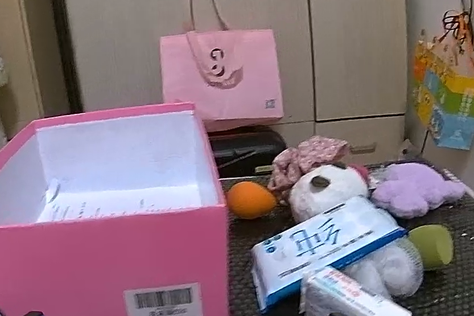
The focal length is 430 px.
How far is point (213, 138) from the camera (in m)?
1.126
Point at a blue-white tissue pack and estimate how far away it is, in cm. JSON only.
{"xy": [325, 253], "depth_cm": 31.9}
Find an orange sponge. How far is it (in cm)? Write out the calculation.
Location: (251, 200)
Endpoints: (234, 185), (264, 214)
Size in the image = √((264 − 234)² + (214 − 185)²) = 42 px
Actual size ≈ 4.4 cm
Distance = focal length × actual size / size in the image = 430 × 4.4 / 42 = 45.0 cm
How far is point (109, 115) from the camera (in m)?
0.500
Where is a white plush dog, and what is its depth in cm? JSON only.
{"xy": [333, 190], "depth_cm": 37.7}
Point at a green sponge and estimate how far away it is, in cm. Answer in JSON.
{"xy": [433, 247], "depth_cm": 31.4}
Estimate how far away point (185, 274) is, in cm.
26.6
